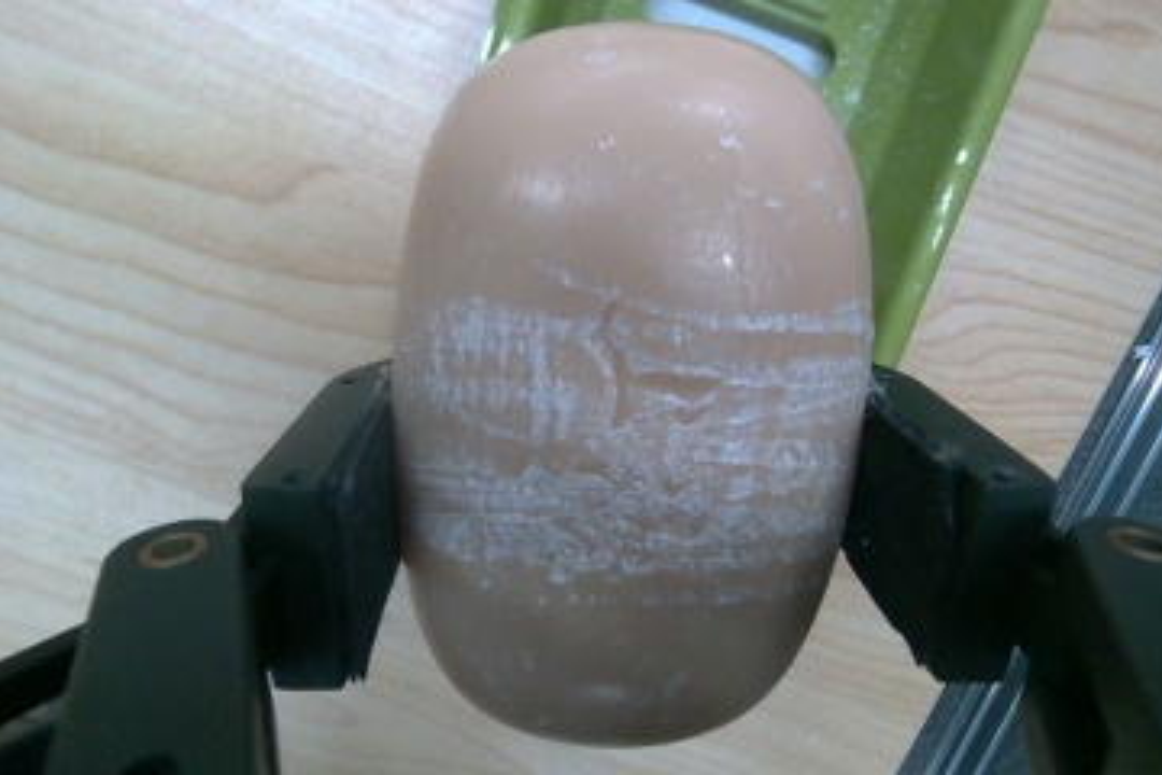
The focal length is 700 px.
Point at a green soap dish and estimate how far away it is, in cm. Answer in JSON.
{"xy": [927, 56], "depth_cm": 14.0}
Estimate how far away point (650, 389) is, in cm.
6.2
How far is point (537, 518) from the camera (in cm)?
6.6
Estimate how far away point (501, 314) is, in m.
0.06
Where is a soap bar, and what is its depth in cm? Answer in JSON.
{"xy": [631, 337], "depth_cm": 6.1}
